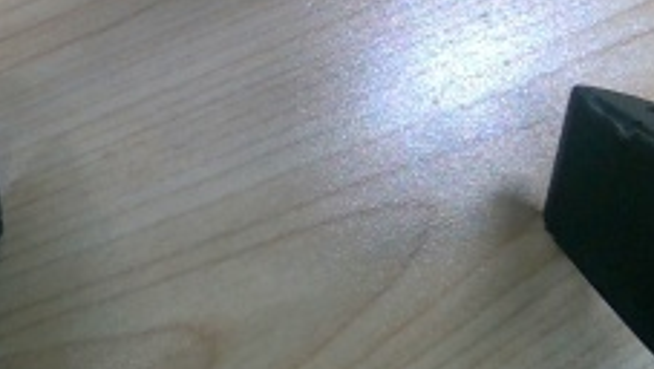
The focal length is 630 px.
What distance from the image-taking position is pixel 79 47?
10.5 centimetres

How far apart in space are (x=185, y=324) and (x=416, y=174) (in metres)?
0.044

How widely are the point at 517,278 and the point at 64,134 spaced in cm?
7.6

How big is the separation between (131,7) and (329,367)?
70 millimetres

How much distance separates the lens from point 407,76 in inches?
4.41

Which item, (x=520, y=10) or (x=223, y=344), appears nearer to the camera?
(x=223, y=344)

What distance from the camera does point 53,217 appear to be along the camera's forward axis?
0.313 feet

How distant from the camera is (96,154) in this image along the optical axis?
99 millimetres

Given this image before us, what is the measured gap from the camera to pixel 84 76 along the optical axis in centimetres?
10.3

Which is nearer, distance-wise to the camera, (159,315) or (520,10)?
(159,315)

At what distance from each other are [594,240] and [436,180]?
0.093ft

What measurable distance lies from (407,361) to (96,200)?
0.054 meters

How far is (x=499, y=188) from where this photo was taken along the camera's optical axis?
0.108 meters

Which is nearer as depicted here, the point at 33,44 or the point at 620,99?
the point at 620,99

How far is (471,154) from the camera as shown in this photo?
109mm

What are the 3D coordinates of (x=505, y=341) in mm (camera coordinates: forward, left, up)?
(101, -26, -23)

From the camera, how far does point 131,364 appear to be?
3.58 inches

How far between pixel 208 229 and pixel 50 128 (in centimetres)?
3.2

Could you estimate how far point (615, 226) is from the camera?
0.262 feet

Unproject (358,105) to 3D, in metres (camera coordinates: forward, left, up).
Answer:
(0.109, -0.005, 0.014)

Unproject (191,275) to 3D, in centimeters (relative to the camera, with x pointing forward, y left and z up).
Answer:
(9.6, 2.1, -1.4)
